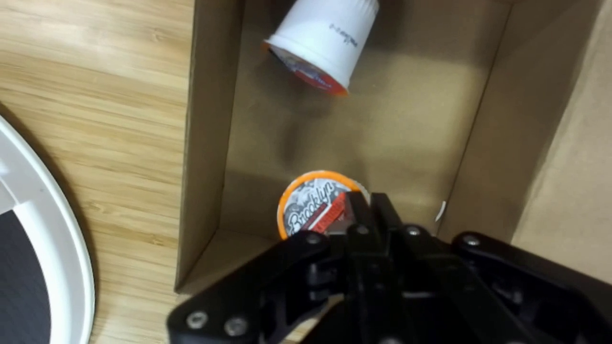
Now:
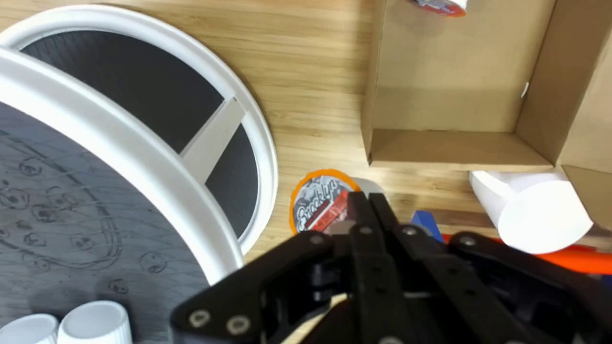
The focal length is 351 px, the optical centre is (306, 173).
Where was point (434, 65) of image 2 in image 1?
[319, 168]
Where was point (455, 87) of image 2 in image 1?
hidden
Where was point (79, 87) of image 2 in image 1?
out of view
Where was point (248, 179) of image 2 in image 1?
[41, 298]
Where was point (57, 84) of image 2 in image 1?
out of view
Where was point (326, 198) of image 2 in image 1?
moved
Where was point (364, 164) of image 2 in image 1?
hidden
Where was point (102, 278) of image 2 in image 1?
out of view
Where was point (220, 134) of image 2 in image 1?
out of view
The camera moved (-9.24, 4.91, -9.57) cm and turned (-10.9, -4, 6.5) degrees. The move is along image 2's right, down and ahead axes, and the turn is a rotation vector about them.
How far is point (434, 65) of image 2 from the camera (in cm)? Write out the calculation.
In image 1: (319, 168)
Lens distortion: small
With the camera's turn undone = (319, 168) rotated by (10.9, 4, -6.5) degrees = (340, 97)
Parallax in x = 340 - 434 = -94 px
Pixels from centre = 340 - 306 = 34 px
Depth = (focal length · move right - pixels from centre · move ahead) / parallax = (351 · (-9.24) - 34 · (-9.57)) / (-94) = (-3243.24 - (-325.38)) / (-94) = -2917.86 / (-94) = 31.0 cm
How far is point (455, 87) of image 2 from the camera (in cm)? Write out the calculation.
In image 1: hidden, so can't triangulate
Estimated depth ≈ 31.8 cm
